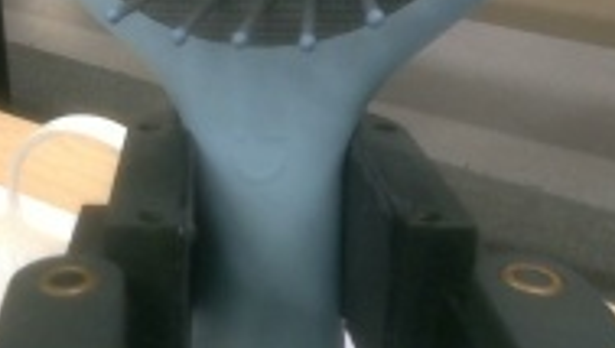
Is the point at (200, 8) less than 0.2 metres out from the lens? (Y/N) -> Y
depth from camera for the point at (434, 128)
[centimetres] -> 193.7 centimetres
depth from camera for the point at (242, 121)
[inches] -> 3.5 inches
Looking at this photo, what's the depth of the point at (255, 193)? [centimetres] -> 9.1 centimetres
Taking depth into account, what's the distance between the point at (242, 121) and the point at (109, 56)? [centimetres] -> 214.5 centimetres
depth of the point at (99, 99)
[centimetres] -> 193.0 centimetres
